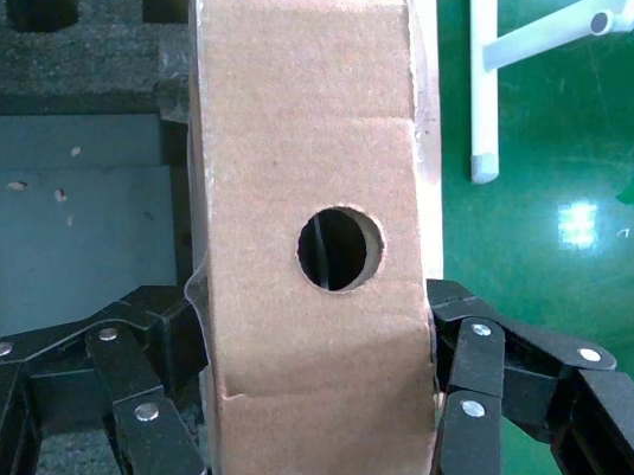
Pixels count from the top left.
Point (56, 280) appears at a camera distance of 39.8 centimeters.
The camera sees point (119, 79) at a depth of 31.9 centimeters.
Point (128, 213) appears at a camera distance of 41.1 centimeters.
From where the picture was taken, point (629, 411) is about 9.7 centimeters away.
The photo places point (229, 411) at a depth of 11.2 centimeters.
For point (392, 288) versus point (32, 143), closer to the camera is point (392, 288).
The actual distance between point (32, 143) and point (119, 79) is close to 10.4 centimeters.
